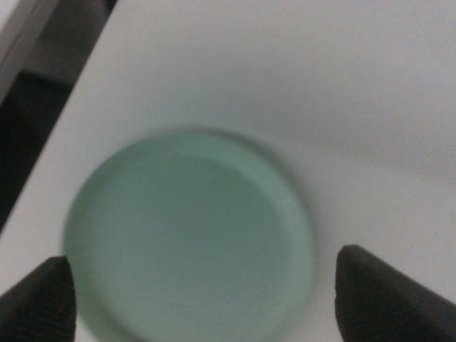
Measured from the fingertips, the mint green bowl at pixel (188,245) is 22 centimetres away.
